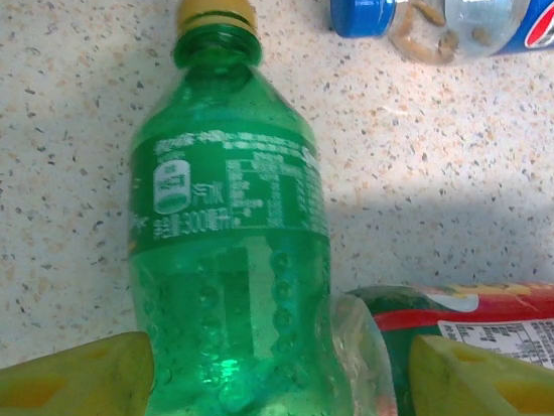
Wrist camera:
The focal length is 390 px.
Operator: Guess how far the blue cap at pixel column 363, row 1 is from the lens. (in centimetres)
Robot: 16.1
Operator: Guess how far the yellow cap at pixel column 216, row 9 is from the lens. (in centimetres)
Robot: 13.9
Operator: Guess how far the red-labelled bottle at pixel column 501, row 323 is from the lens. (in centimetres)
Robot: 9.8
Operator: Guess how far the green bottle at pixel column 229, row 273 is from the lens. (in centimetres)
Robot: 9.8
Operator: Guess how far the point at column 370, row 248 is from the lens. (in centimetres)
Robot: 16.6
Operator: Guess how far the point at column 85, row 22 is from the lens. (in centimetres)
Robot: 17.2
